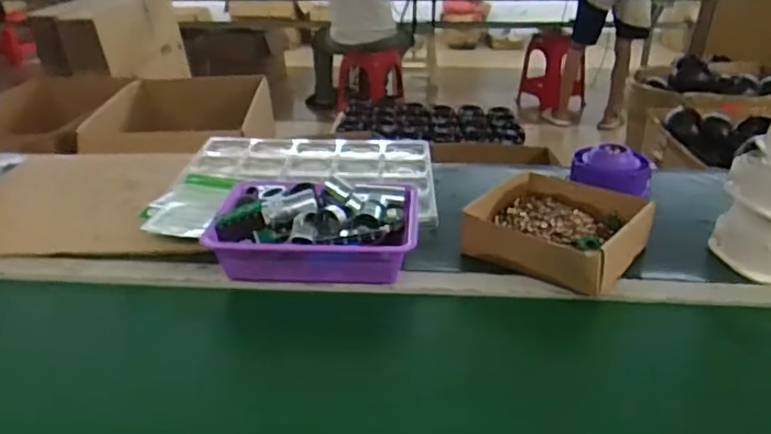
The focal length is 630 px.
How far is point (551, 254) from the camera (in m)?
0.87
